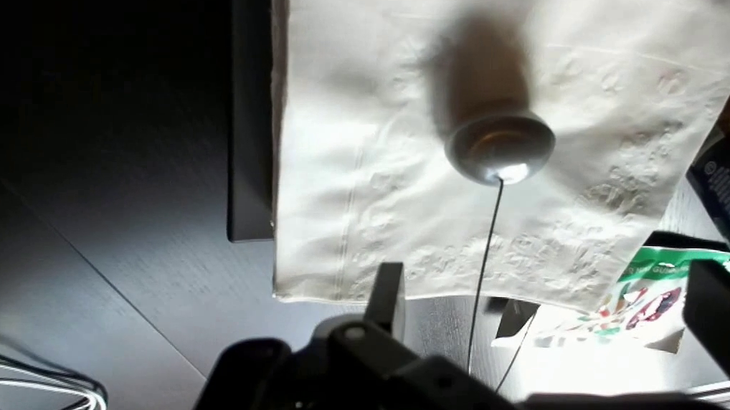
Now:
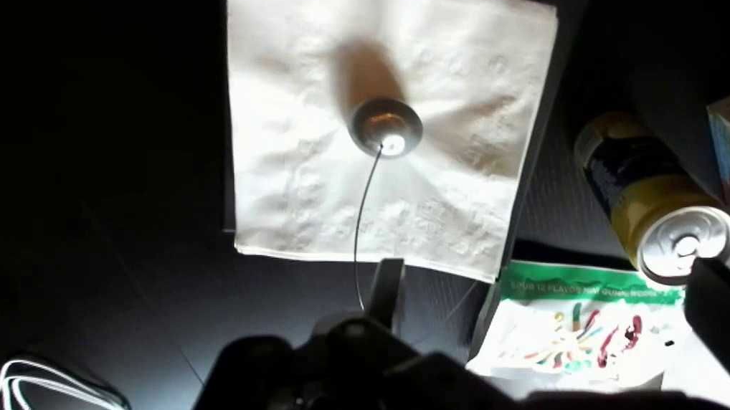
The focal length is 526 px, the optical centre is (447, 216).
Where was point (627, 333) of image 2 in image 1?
[664, 303]
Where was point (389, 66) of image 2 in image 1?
[519, 79]
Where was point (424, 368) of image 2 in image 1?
on the gripper
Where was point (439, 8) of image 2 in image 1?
[615, 4]
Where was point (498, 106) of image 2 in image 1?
[657, 134]
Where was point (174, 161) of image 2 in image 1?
[148, 142]
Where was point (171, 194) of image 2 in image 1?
[144, 181]
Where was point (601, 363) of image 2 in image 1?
[630, 327]
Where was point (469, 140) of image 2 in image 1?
[605, 173]
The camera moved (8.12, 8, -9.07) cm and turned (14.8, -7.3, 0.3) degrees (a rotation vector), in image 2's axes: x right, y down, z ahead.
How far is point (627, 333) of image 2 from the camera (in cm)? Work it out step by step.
In image 1: (664, 303)
Lens distortion: small
Corrected for the turn = (664, 303) rotated by (-14.8, 7.3, -0.3) degrees = (772, 463)
Shift in x = 772 - 627 = 145 px
Pixels from centre = 772 - 447 = 325 px
Depth = (focal length * move right - pixels from centre * move ahead) / shift = (526 * 8.12 - 325 * (-9.07)) / 145 = (4271.12 - (-2947.75)) / 145 = 7218.87 / 145 = 49.8 cm
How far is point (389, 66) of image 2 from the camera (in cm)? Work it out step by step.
In image 1: (519, 79)
Lens distortion: small
Corrected for the turn = (519, 79) rotated by (-14.8, 7.3, -0.3) degrees = (585, 216)
Shift in x = 585 - 389 = 196 px
Pixels from centre = 585 - 447 = 138 px
Depth = (focal length * move right - pixels from centre * move ahead) / shift = (526 * 8.12 - 138 * (-9.07)) / 196 = (4271.12 - (-1251.66)) / 196 = 5522.78 / 196 = 28.2 cm
